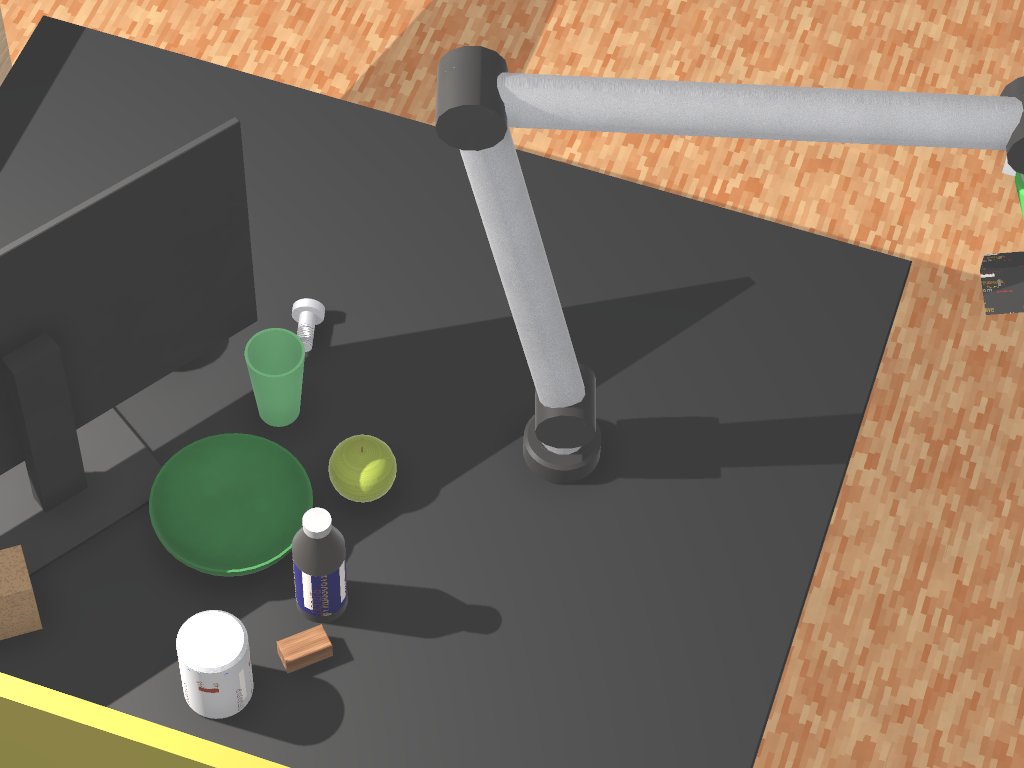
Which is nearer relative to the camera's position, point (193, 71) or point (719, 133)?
point (719, 133)

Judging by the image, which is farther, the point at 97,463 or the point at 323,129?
the point at 323,129

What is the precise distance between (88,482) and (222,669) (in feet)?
1.136

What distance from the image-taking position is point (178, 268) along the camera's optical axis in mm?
2707

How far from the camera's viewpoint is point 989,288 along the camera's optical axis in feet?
8.591

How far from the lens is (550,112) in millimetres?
2376

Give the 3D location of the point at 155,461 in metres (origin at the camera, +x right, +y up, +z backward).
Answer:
(-0.400, -0.087, -2.860)

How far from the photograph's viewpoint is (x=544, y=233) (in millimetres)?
3072

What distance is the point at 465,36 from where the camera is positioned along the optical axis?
4471 mm

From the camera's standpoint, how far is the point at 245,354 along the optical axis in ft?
9.250

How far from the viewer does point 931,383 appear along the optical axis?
13.397 ft

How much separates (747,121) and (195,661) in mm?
790

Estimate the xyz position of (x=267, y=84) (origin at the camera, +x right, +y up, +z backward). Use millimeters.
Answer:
(-306, 375, -3192)

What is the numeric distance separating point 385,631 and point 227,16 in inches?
78.03

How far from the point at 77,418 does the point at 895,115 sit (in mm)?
962

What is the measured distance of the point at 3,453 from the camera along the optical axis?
8.962ft

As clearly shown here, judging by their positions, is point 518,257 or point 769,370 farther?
point 769,370
